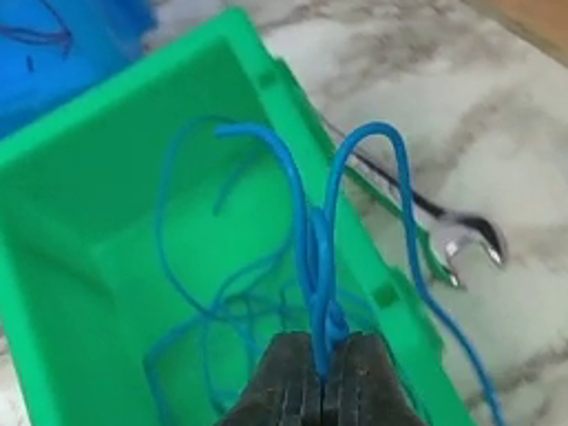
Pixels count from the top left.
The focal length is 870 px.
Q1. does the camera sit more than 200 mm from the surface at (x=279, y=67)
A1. Yes

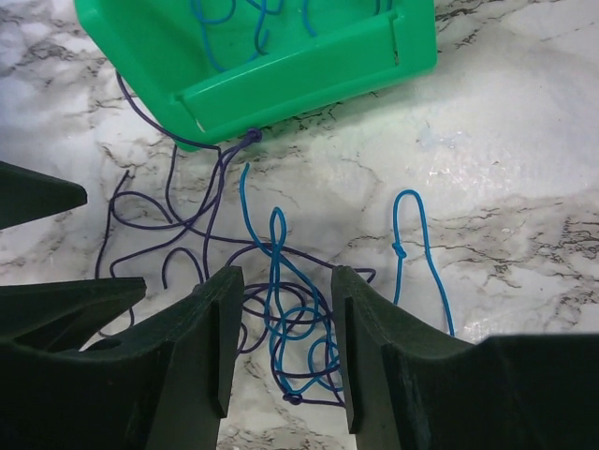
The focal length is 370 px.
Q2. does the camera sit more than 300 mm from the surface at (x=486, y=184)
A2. No

